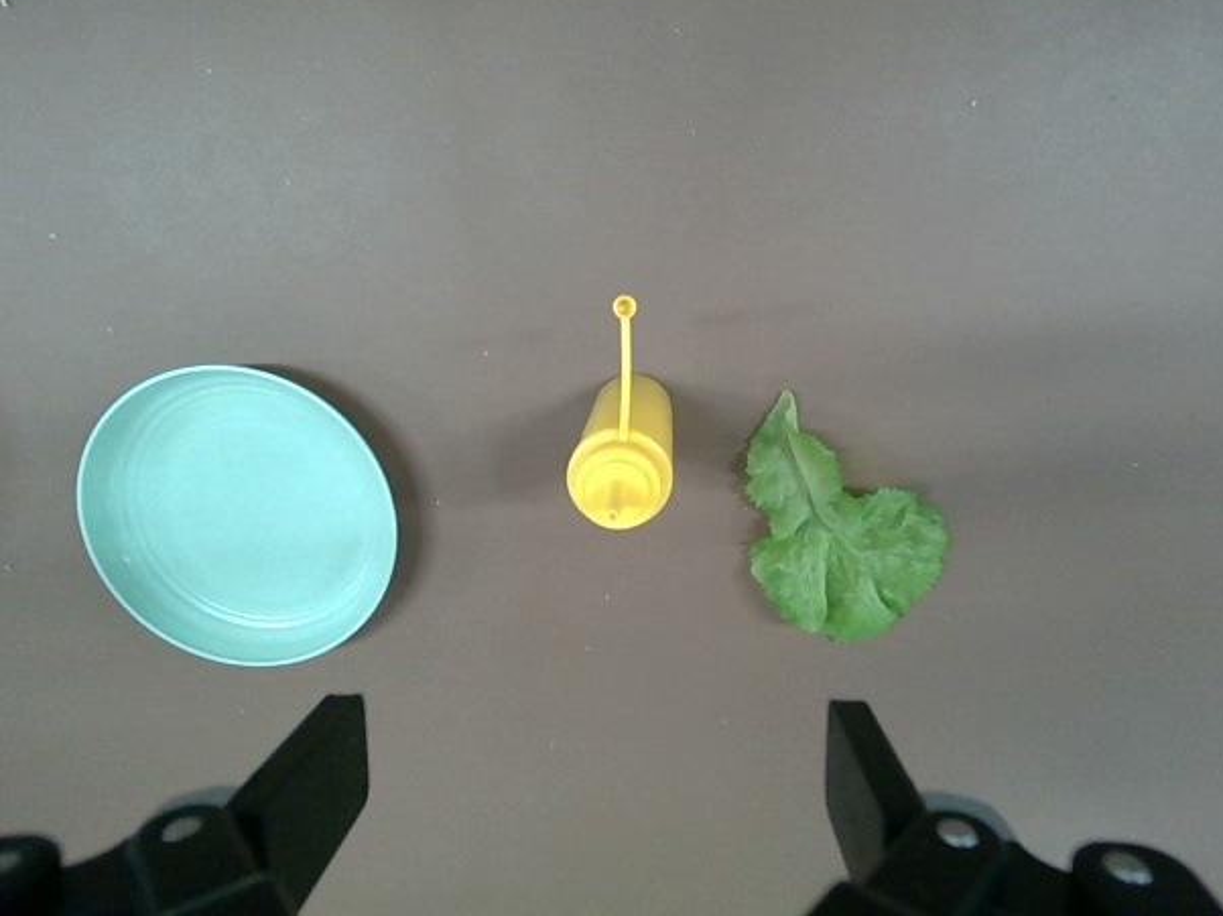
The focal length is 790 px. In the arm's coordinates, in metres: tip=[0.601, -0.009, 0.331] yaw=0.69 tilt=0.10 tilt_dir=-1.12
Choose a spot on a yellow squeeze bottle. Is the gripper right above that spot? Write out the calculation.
Yellow squeeze bottle: at (618, 458)
Going straight down, the gripper lands at: (635, 480)
Error right in the image ≈ -0.007 m
Error up in the image ≈ 0.009 m
Image right, in the arm's axes = (cos(yaw), sin(yaw)) = (cos(0.69), sin(0.69)) = (0.771, 0.637)
Image up, in the arm's axes = (-sin(yaw), cos(yaw)) = (-0.637, 0.771)
Move = error right × image right + error up × image up = -0.007 × (0.771, 0.637) + 0.009 × (-0.637, 0.771) = (-0.011, 0.002) m
New position = tip + move = (0.601, -0.009) + (-0.011, 0.002) = (0.590, -0.007) m
Distance to move = √((-0.011)² + 0.002²) = 0.011 m
Lined up (within 0.02 m)? 0.011 < 0.02, so yes
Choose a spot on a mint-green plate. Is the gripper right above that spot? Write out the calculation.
Mint-green plate: at (240, 514)
Going straight down, the gripper lands at: (635, 480)
Error right in the image ≈ -0.260 m
Error up in the image ≈ -0.063 m
Image right, in the arm's axes = (cos(yaw), sin(yaw)) = (cos(0.69), sin(0.69)) = (0.771, 0.637)
Image up, in the arm's axes = (-sin(yaw), cos(yaw)) = (-0.637, 0.771)
Move = error right × image right + error up × image up = -0.260 × (0.771, 0.637) + (-0.063) × (-0.637, 0.771) = (-0.160, -0.214) m
New position = tip + move = (0.601, -0.009) + (-0.160, -0.214) = (0.441, -0.223) m
Distance to move = √((-0.160)² + (-0.214)²) = 0.267 m
Lined up (within 0.02 m)? 0.267 ≥ 0.02, so no
